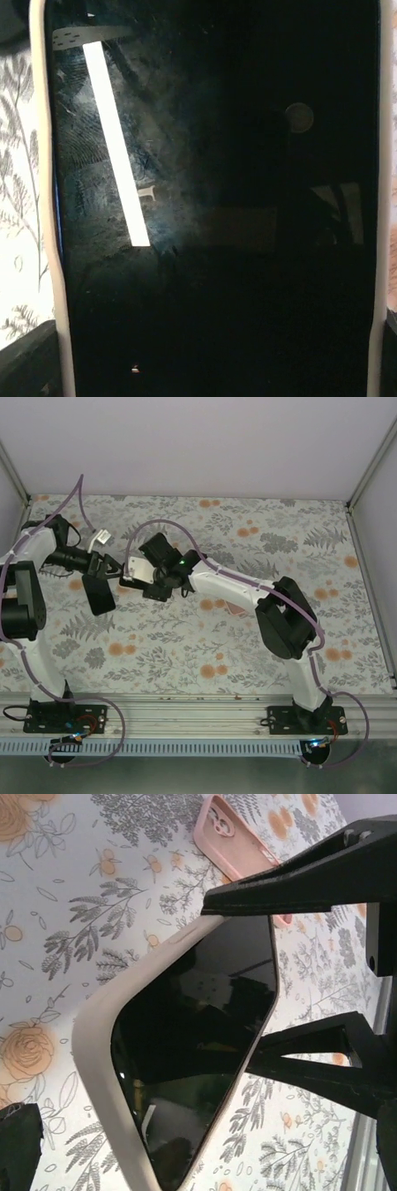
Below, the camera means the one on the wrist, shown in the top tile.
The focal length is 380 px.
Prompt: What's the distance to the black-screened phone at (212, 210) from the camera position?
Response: The distance from the camera to the black-screened phone at (212, 210) comes out to 9 centimetres.

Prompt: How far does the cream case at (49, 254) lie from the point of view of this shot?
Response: In this image, the depth of the cream case at (49, 254) is roughly 9 centimetres.

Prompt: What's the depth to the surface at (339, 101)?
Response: The image puts the surface at (339, 101) at a depth of 8 centimetres.

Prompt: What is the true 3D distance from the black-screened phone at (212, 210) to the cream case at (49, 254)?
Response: The 3D distance between the black-screened phone at (212, 210) and the cream case at (49, 254) comes to 4 centimetres.

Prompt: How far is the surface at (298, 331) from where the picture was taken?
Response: The depth at the surface at (298, 331) is 9 centimetres.

